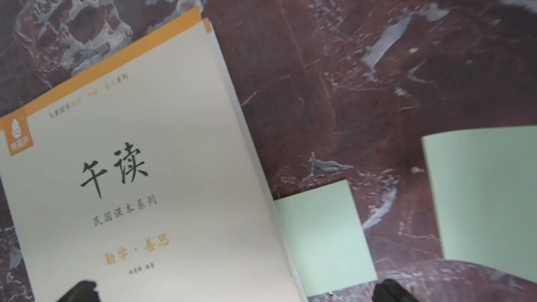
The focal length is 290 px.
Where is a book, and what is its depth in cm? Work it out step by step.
Location: (138, 193)
Endpoints: (29, 276), (269, 193)
Apparent size = √((269 − 29)² + (276 − 193)²) = 254 px
Actual size ≈ 16.0 cm
Depth = focal length × actual size ÷ apparent size = 290 × 16.0 ÷ 254 = 18.3 cm
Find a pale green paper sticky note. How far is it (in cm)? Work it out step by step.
Location: (319, 220)
Endpoints: (290, 251), (362, 229)
Apparent size = √((362 − 290)² + (251 − 229)²) = 75 px
Actual size ≈ 4.0 cm
Depth = focal length × actual size ÷ apparent size = 290 × 4.0 ÷ 75 = 15.5 cm
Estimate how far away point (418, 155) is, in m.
0.154
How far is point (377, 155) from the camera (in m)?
0.157
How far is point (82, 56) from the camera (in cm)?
18.4
